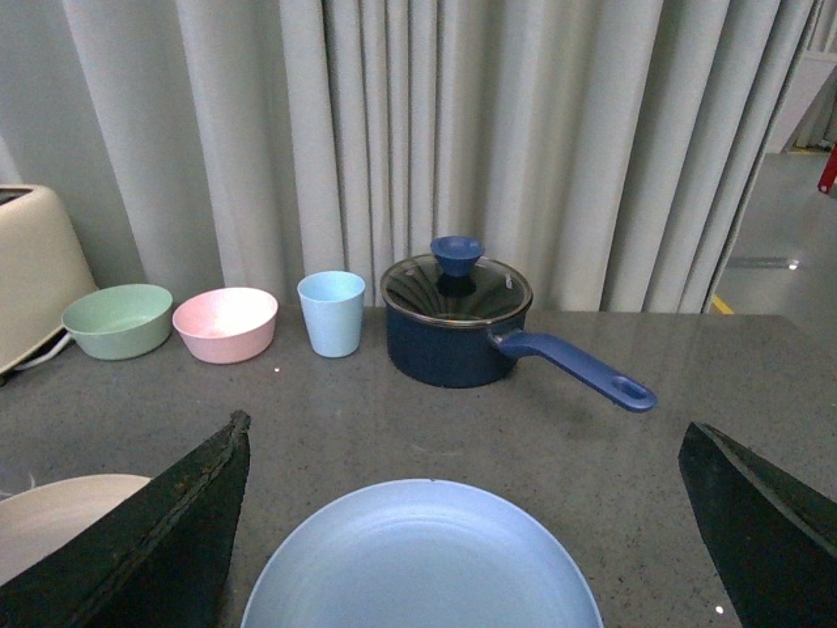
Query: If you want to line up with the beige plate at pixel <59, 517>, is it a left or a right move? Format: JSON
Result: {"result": "left"}
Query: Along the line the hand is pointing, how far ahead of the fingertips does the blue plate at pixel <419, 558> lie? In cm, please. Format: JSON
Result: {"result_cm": 17}
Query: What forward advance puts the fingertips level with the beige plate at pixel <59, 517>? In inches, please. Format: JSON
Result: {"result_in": 7}
